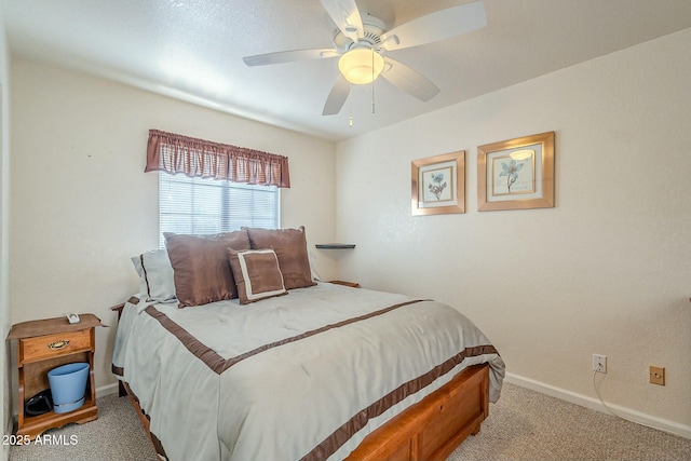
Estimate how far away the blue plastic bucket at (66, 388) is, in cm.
199.3
